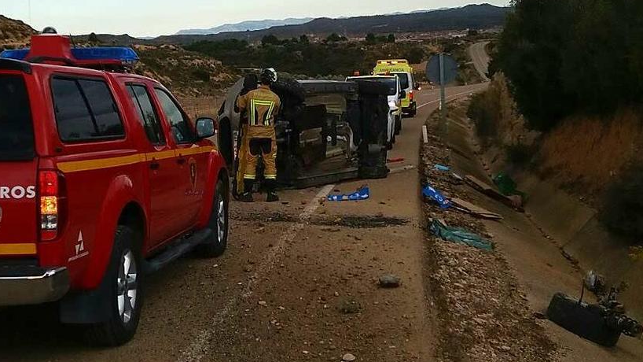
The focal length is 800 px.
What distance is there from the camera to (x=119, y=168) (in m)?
5.70

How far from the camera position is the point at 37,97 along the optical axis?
4957 mm

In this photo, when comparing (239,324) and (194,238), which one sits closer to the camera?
(239,324)

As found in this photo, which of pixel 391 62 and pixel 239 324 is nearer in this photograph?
pixel 239 324

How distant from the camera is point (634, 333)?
28.6 feet

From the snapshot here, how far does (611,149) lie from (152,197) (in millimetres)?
12057

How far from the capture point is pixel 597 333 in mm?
8366

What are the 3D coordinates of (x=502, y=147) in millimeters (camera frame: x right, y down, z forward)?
(5721, -1055, 25377)

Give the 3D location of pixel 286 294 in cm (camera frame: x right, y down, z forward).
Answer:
(-33, 106, 747)

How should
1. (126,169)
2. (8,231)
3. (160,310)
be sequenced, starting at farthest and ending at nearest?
(160,310)
(126,169)
(8,231)

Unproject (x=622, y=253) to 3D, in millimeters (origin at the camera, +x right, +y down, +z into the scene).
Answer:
(4510, 1088, 12046)

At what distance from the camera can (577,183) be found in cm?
1619

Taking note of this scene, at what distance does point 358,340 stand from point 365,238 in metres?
3.79

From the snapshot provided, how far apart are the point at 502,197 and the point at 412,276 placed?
9.50 m

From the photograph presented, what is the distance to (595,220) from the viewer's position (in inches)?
545

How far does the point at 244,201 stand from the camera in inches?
487

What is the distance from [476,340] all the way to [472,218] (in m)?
6.68

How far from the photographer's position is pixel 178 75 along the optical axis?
195 ft

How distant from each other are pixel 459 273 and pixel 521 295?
0.74m

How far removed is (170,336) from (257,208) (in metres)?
5.76

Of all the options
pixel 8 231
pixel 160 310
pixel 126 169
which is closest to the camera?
pixel 8 231

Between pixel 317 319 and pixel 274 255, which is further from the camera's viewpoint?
pixel 274 255

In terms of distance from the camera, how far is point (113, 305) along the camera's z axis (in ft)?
18.2
